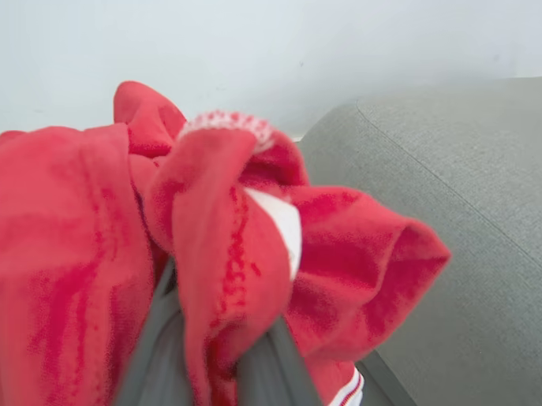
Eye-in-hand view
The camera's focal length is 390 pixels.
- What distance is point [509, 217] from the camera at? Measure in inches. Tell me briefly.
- About 17.4 inches.
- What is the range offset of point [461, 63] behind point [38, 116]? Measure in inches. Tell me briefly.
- Looks like 23.9 inches.
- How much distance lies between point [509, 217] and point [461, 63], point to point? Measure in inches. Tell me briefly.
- Best guess: 32.7 inches.
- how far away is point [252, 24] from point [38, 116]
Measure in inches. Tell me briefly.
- It comes to 14.7 inches.
